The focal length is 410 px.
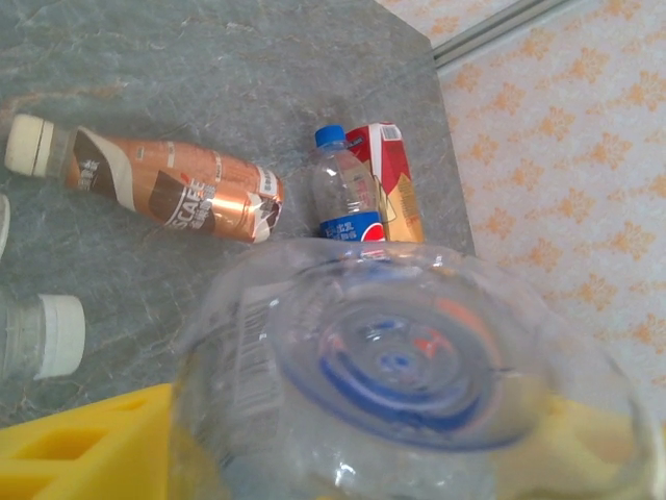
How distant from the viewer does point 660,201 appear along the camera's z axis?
0.58 metres

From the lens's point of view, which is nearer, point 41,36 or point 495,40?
point 41,36

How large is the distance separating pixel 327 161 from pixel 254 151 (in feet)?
0.24

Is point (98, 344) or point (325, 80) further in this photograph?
point (325, 80)

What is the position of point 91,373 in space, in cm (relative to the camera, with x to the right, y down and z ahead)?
(-14.3, 7.4, 24.6)

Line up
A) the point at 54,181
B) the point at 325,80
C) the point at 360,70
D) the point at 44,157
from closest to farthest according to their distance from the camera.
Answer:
the point at 44,157, the point at 54,181, the point at 325,80, the point at 360,70

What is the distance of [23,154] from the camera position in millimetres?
217

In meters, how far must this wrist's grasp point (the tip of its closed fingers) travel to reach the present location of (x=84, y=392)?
0.21

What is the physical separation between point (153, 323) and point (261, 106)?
0.749 ft

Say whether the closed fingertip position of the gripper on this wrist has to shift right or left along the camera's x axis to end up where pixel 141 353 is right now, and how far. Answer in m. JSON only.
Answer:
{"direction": "left", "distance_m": 0.125}

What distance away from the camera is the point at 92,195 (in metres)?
0.27

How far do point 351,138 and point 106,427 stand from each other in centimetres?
39.7

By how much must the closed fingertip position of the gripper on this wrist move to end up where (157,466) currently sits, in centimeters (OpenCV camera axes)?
(-3.2, 0.5, -1.9)

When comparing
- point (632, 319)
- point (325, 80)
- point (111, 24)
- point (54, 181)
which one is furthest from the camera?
point (632, 319)

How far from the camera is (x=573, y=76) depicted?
0.65 metres

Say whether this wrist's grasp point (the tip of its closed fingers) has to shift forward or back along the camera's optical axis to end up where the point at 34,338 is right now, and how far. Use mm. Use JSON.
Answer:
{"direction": "forward", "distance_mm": 89}

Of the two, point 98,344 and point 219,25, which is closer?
point 98,344

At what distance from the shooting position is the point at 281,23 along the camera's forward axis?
1.446ft

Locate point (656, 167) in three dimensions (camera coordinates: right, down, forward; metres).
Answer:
(0.473, -0.121, 0.584)

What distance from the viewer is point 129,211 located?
282mm

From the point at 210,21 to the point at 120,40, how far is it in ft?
0.32

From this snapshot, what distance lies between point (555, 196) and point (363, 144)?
1.382ft

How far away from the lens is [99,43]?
288 mm

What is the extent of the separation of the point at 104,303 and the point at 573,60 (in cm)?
74.4

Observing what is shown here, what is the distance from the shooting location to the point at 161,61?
32.2 cm

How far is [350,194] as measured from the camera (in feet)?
1.30

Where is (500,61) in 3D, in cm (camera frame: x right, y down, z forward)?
(30.8, -33.8, 72.7)
